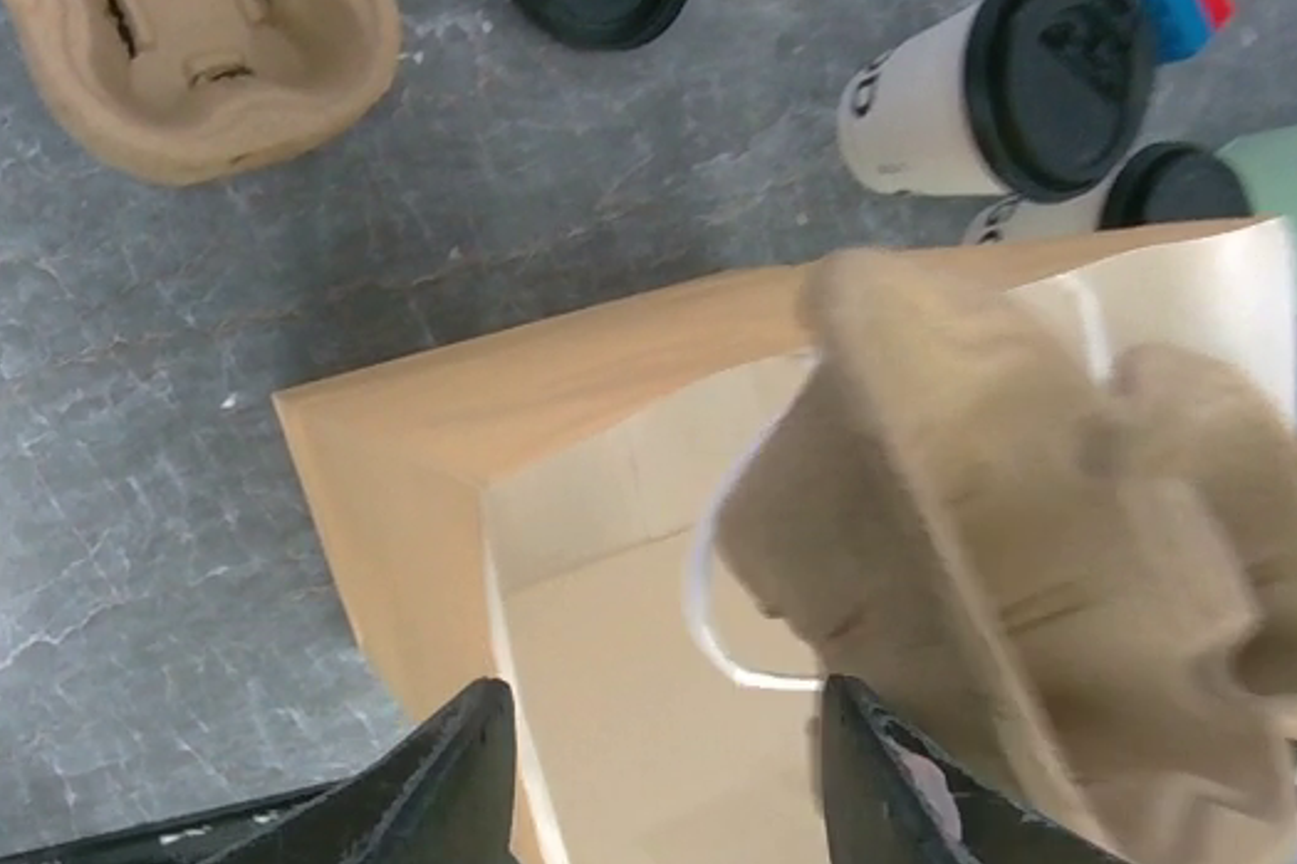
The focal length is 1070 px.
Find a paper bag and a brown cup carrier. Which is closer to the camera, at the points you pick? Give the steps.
Paper bag: pixel (518, 456), depth ≈ 18.9 cm
Brown cup carrier: pixel (204, 68), depth ≈ 35.0 cm
Comparison: 18.9 < 35.0
Answer: paper bag
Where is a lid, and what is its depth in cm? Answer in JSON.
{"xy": [1065, 30], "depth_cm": 41.0}
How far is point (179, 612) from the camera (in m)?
0.41
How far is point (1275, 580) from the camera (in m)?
0.25
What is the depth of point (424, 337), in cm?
43.5
